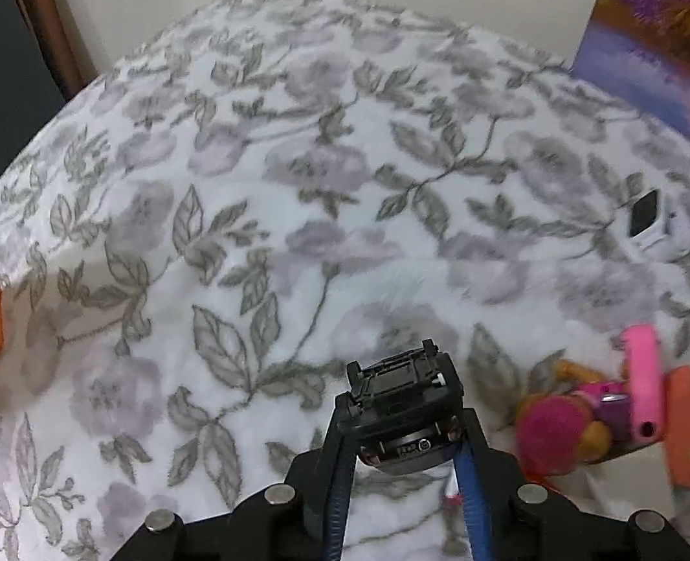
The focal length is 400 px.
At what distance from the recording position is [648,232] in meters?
0.203

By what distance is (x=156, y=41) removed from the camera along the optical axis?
1.362 feet

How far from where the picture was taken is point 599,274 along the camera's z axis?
203 millimetres

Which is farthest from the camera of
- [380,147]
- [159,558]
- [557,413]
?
[380,147]

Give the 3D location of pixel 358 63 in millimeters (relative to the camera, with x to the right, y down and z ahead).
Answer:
(6, -200, 329)

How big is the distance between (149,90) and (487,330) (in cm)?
39.2

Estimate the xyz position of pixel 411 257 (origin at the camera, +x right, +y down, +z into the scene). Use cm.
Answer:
(3.8, -1.3, 22.5)

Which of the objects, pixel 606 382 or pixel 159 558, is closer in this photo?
pixel 159 558

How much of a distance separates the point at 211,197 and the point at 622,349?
278 millimetres

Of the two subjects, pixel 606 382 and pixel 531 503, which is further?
pixel 606 382

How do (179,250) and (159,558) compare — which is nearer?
(159,558)

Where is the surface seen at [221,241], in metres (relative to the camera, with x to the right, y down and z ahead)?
(-0.077, -0.025, 0.239)

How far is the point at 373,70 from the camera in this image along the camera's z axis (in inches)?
12.68

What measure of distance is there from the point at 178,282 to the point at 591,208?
27.7 centimetres

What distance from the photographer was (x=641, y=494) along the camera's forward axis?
0.127 metres

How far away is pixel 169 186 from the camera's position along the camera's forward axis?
27.0 centimetres

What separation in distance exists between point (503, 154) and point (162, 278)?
0.807 feet

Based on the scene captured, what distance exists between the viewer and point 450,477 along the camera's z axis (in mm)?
166

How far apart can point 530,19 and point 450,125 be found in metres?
0.207

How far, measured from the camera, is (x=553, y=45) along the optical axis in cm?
33.2

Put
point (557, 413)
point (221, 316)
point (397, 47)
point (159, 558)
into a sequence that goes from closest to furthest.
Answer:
1. point (159, 558)
2. point (557, 413)
3. point (221, 316)
4. point (397, 47)

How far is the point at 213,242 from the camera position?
0.787ft

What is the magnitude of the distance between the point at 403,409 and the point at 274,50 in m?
0.382
